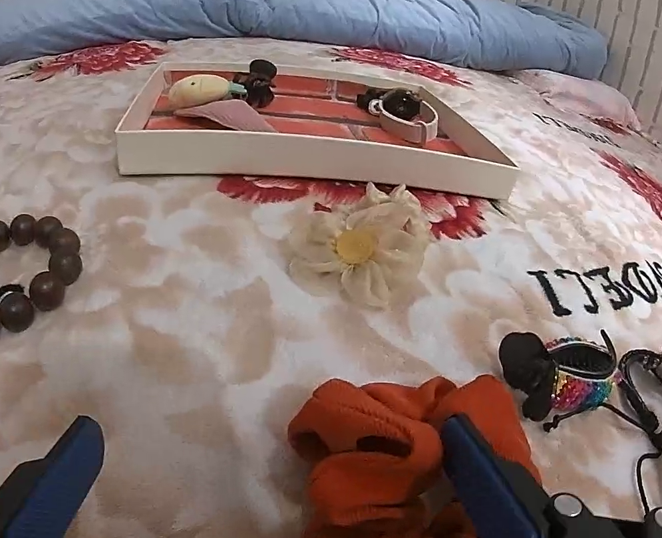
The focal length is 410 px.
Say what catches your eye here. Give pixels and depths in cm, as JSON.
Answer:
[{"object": "orange scrunchie", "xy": [376, 500], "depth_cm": 9.5}]

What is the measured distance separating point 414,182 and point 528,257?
0.351 ft

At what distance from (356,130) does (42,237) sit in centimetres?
30.8

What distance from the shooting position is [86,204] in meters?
0.236

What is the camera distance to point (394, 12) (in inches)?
32.46

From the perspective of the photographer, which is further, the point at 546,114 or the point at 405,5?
the point at 405,5

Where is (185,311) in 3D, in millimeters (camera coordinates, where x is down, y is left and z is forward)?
(20, 68, 184)

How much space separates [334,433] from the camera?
11.0 centimetres

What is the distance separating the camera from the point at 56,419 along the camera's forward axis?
0.411 feet

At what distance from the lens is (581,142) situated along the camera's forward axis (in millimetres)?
617

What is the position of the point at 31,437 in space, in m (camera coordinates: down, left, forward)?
(0.063, 0.112, 0.116)

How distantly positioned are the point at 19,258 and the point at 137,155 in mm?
111

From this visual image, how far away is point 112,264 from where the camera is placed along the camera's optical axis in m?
0.200

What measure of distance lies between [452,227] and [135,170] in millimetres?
234

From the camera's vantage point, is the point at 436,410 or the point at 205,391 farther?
the point at 205,391

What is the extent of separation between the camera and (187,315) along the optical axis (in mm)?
183

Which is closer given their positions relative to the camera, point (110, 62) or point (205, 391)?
point (205, 391)

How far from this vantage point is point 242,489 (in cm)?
12.3
